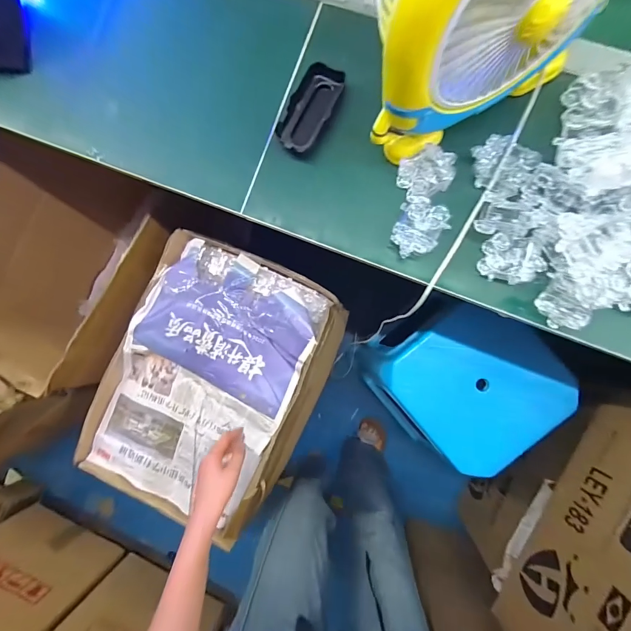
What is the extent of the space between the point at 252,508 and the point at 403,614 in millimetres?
317

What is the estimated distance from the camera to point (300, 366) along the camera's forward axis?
2.231 feet

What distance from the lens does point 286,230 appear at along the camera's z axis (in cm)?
46.0

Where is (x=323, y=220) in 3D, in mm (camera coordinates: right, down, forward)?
(10, -124, 456)

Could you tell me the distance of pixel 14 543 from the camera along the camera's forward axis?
41.35 inches

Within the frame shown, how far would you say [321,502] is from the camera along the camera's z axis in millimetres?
736

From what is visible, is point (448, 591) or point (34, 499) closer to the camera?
point (448, 591)

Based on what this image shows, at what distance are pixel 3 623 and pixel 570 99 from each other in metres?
1.547

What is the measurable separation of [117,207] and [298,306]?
0.874 meters

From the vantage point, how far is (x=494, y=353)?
2.619 feet

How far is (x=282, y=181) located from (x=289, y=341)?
314 millimetres

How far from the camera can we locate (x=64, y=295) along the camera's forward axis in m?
1.130

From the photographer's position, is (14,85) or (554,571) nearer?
(14,85)

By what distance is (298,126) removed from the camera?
0.457m

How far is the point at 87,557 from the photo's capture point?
1096 millimetres

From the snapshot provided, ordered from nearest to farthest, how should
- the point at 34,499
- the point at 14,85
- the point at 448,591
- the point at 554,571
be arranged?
the point at 14,85 → the point at 554,571 → the point at 448,591 → the point at 34,499

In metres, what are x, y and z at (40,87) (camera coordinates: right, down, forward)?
(-0.422, -0.350, 0.537)

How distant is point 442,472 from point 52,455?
144.1 centimetres

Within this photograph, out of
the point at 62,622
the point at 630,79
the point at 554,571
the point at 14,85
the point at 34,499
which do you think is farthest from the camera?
the point at 34,499

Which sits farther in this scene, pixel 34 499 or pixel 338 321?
pixel 34 499

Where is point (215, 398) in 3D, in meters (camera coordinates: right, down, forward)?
(-0.199, 0.166, 0.698)

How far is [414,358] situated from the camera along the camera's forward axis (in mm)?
711

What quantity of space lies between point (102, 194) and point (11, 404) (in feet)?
2.161
